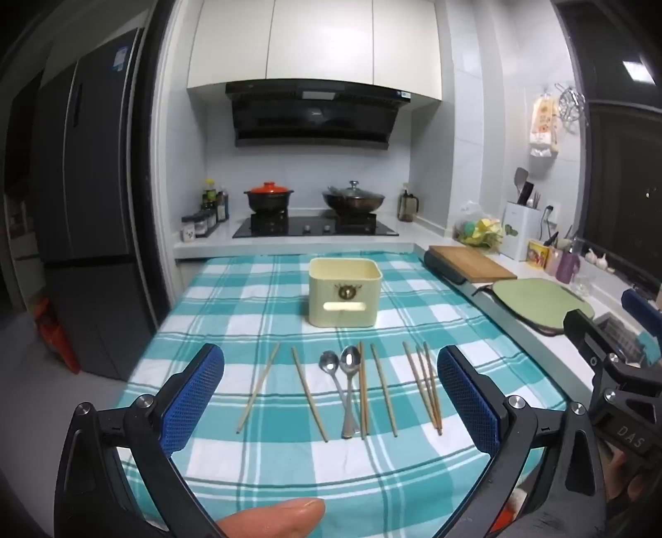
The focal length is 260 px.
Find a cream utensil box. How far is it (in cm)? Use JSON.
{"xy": [346, 286], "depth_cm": 53.4}
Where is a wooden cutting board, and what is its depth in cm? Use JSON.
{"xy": [476, 267], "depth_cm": 74.0}
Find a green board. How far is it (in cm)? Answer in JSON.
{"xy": [541, 301], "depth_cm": 53.8}
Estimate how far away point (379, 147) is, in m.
1.357
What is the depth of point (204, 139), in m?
1.186
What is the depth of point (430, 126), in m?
1.159
